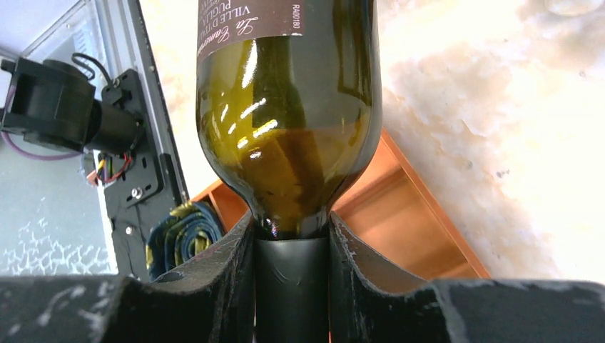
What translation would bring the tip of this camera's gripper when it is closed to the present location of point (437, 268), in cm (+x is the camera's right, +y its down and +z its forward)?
(11.8, 5.9, 11.0)

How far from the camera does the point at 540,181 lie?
24.5 centimetres

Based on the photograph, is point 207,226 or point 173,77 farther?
point 173,77

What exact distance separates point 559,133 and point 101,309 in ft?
1.03

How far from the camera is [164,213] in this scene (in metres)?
0.39

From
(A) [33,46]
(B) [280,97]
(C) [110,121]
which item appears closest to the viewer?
(B) [280,97]

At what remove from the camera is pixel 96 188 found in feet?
1.47

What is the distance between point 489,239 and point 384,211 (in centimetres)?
8.6

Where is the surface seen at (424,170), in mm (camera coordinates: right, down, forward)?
(111, -3, 281)

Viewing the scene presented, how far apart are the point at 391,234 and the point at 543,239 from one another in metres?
0.12

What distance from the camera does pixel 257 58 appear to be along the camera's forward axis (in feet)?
0.32

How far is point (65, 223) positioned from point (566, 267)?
0.60 meters

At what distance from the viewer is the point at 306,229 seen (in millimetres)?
114

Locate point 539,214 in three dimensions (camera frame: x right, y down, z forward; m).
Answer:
(0.188, 0.032, 0.242)

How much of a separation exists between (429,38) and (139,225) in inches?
15.80

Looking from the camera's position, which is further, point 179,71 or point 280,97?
point 179,71

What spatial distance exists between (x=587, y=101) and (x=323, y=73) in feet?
0.86

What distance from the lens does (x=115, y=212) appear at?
0.42 metres

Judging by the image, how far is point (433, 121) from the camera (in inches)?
11.20

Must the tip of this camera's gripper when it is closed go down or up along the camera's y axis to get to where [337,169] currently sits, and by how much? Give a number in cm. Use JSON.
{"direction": "up", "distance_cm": 2.2}

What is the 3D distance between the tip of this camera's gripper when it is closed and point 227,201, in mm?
185

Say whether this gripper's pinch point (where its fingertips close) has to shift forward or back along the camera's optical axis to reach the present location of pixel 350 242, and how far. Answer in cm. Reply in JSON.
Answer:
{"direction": "back", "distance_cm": 4.8}

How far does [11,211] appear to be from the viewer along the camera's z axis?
1.704 ft

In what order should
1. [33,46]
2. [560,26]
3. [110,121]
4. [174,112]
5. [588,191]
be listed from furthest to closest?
[33,46] → [174,112] → [110,121] → [560,26] → [588,191]

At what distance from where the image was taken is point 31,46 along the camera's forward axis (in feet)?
1.91

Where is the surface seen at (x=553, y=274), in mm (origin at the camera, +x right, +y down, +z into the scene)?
(191, 77, 232)

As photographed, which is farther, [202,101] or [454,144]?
[454,144]
